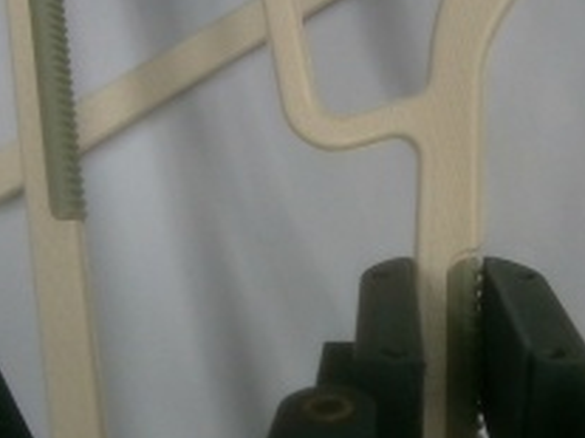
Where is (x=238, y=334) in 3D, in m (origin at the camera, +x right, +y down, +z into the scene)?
(-0.014, 0.031, 0.168)

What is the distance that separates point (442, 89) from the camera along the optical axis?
9.7 cm

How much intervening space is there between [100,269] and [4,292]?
0.024 meters

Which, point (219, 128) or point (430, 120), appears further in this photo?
point (219, 128)

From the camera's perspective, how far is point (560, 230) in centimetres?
16.9

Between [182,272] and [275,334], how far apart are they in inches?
1.18

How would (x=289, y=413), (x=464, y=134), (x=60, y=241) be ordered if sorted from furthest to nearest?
(x=60, y=241) → (x=464, y=134) → (x=289, y=413)

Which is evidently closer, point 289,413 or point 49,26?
point 289,413

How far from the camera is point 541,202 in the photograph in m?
0.171

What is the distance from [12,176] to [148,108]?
39mm

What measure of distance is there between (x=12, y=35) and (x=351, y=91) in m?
0.083

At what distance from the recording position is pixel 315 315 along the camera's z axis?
0.553ft

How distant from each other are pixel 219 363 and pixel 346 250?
46 mm

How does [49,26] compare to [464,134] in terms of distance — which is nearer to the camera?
[464,134]

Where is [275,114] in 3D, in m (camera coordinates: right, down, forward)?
(-0.004, -0.029, 0.177)

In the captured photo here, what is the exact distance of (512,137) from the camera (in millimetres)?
174

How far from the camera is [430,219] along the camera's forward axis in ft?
0.314

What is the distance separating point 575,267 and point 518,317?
10.4 cm

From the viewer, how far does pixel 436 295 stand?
0.093 meters

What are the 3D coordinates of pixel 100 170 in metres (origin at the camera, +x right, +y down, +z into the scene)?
(-0.050, -0.012, 0.176)

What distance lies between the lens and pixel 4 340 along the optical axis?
170mm

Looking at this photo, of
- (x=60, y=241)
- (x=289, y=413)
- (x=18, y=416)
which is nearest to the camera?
(x=289, y=413)

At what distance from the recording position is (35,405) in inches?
6.57
